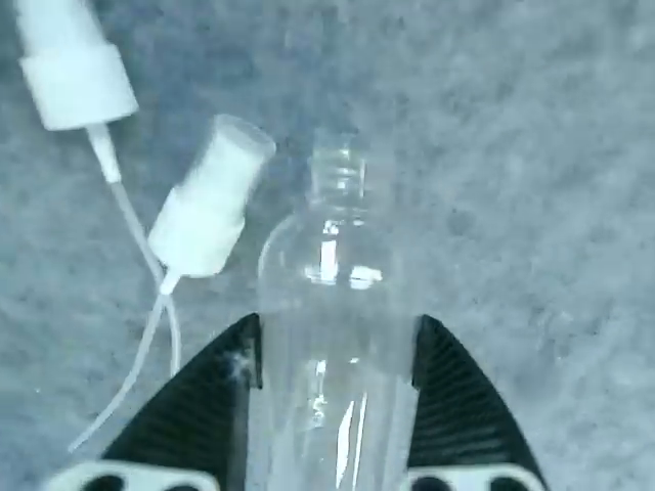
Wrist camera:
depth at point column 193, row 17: 11.6 cm
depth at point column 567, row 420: 16.8 cm
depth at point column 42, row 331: 17.3 cm
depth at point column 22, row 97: 13.1 cm
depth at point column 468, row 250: 13.9 cm
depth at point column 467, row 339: 15.5 cm
